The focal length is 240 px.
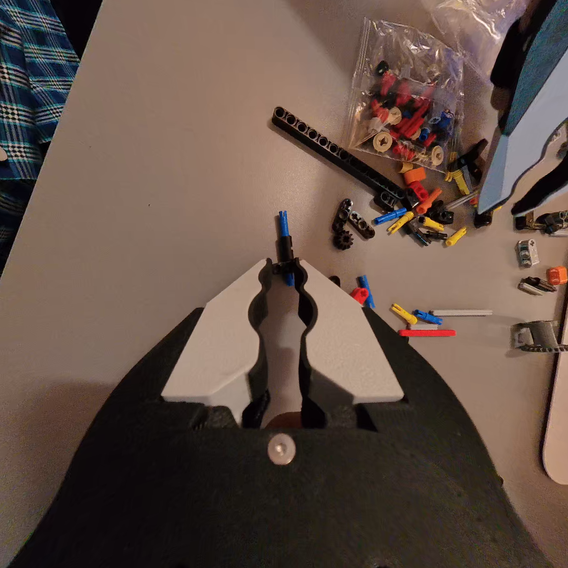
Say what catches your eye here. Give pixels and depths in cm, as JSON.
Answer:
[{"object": "pale tabletop", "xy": [172, 147], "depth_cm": 14.3}]

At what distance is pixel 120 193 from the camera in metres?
0.137

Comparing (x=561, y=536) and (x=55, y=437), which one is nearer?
(x=55, y=437)

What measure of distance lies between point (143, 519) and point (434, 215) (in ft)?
0.705

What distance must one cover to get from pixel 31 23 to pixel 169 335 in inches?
11.58

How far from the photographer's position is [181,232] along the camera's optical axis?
0.144 m

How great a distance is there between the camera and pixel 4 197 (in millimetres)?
150

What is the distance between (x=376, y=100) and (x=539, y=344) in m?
0.223

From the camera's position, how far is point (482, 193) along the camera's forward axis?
16.6cm

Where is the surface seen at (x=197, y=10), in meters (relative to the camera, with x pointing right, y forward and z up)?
(-0.052, 0.144, 0.165)

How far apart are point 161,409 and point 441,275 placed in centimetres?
20.1

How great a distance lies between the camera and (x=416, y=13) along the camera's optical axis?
0.176m

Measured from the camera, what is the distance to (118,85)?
136 mm

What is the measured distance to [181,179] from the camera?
0.472 feet

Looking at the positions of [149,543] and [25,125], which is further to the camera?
[25,125]

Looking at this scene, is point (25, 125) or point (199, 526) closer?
point (199, 526)

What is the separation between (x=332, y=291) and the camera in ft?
0.339

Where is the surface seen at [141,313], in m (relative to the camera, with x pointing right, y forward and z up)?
(-0.084, 0.140, -0.017)
